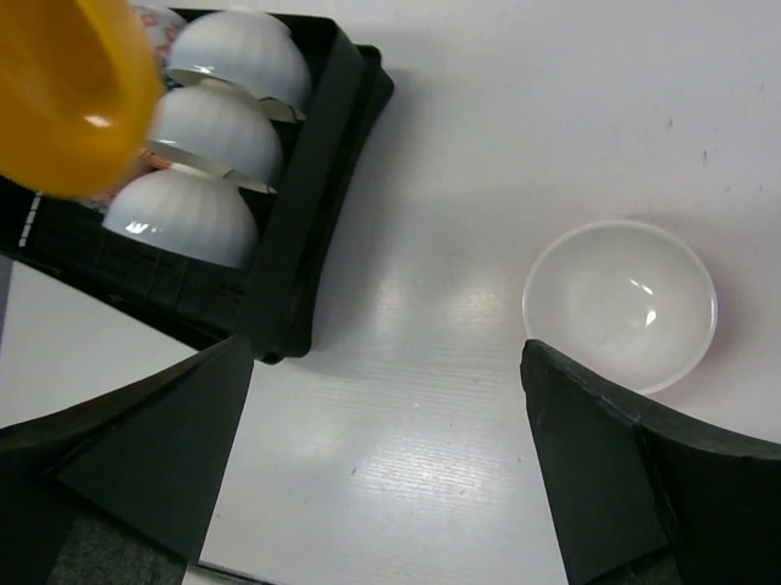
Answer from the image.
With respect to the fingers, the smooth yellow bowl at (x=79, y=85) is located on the left.
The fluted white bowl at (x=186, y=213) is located 261 millimeters from the end effector's fingertips.
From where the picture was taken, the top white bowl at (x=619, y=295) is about 360 millimeters away.
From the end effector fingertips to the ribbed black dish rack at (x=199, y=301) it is 386 millimeters.
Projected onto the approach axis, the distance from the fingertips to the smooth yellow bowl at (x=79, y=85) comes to 140 millimeters.
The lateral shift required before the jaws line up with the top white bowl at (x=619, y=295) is 169 millimeters right.
